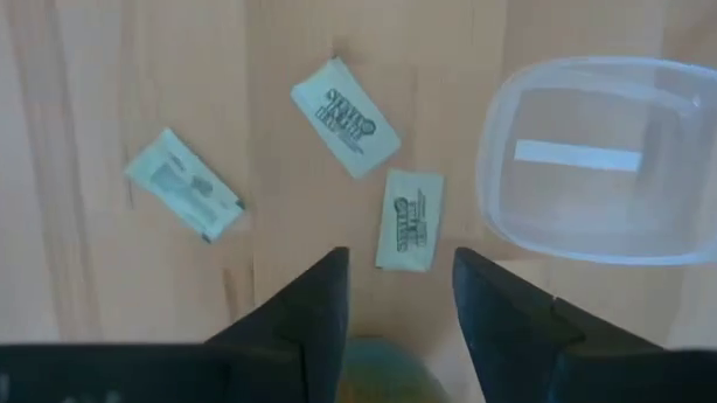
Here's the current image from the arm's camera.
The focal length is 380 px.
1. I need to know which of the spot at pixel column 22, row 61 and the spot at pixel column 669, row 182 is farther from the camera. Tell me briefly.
The more distant is the spot at pixel column 669, row 182.
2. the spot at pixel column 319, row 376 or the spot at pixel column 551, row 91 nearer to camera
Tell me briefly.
Pretty sure it's the spot at pixel column 319, row 376.
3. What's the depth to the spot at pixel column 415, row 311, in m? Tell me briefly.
Around 0.242 meters.
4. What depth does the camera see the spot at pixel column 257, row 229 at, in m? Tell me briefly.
Somewhere near 0.224 meters.
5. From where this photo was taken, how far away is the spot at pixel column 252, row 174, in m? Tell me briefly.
Depth: 0.216 meters.
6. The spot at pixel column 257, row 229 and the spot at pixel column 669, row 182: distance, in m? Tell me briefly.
Straight line: 0.255 meters.
